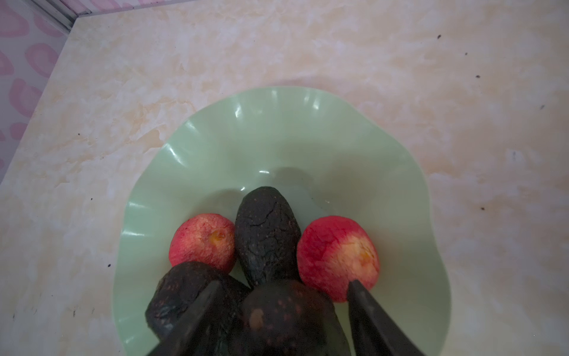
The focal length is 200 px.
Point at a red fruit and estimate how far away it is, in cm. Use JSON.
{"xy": [336, 254], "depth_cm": 11.9}
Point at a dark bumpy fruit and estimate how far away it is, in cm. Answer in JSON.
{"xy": [267, 230], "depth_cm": 14.2}
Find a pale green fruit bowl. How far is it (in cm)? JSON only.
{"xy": [285, 137], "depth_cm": 17.6}
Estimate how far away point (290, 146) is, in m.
0.179
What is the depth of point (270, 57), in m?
0.248
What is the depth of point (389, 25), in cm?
22.0
